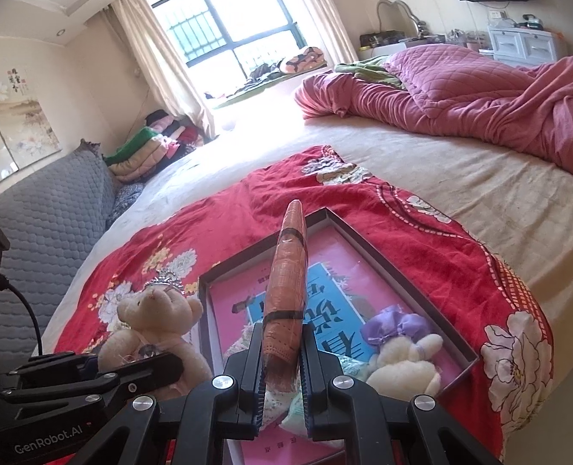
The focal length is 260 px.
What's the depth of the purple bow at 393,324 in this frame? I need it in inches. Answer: Estimated at 7.8 in.
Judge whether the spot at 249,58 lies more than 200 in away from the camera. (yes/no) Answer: No.
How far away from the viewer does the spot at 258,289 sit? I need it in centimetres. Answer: 35.3 cm, roughly.
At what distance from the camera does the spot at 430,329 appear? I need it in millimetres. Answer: Roughly 193 mm from the viewpoint.
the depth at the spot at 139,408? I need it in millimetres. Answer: I'd estimate 56 mm.
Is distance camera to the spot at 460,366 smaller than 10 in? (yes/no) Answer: Yes.
